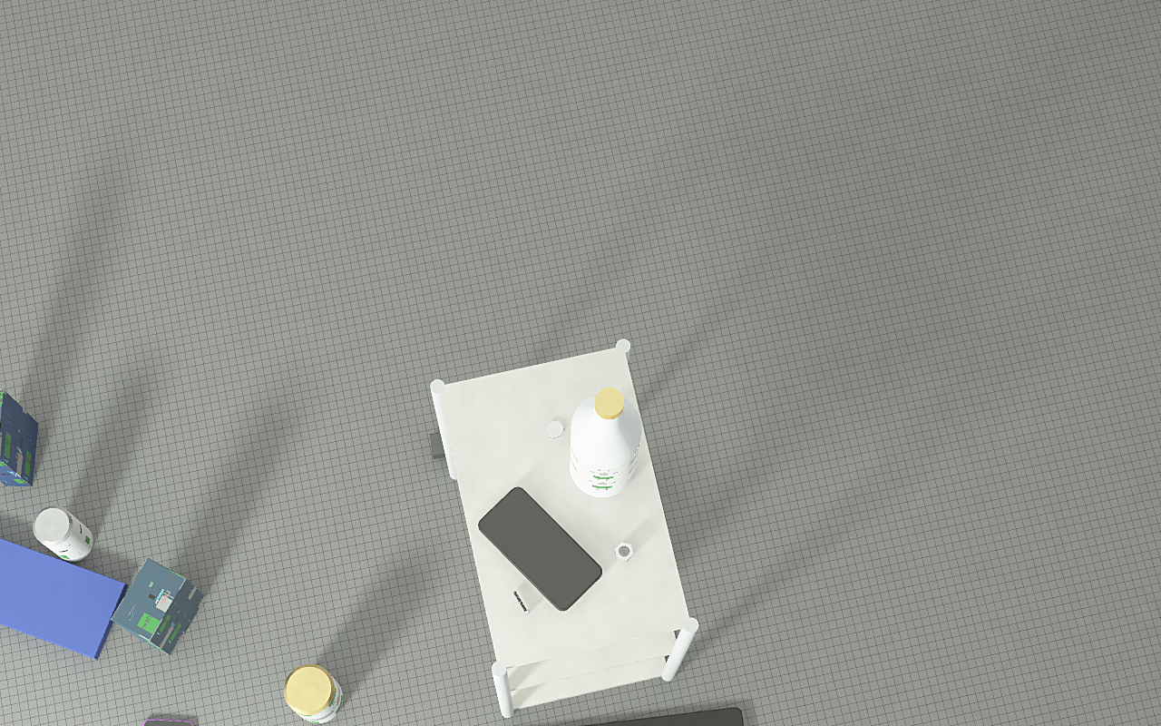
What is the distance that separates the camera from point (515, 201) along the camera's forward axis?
9.819 ft

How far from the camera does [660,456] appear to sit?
9.503 ft

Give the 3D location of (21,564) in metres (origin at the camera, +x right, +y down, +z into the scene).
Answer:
(-0.762, 0.275, 2.821)

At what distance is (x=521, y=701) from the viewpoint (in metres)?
2.789

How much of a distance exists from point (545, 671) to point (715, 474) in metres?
0.458

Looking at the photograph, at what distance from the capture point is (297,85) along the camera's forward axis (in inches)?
119.49

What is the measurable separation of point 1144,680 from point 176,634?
1.315 m

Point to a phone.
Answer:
[540,548]

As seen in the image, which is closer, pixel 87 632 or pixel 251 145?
pixel 87 632

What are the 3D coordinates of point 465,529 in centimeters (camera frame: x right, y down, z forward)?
(-15.9, 23.0, 286.5)

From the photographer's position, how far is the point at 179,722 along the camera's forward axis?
9.129ft

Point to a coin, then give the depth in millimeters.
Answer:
(554, 429), 2405 millimeters

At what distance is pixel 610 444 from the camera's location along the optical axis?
218.3 centimetres

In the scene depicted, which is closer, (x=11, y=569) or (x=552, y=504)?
(x=552, y=504)

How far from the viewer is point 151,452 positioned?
288.8cm

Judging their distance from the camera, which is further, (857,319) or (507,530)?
(857,319)

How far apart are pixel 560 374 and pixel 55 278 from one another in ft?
2.974

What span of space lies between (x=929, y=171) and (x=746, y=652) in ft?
2.472

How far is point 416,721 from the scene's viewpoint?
2.795 m
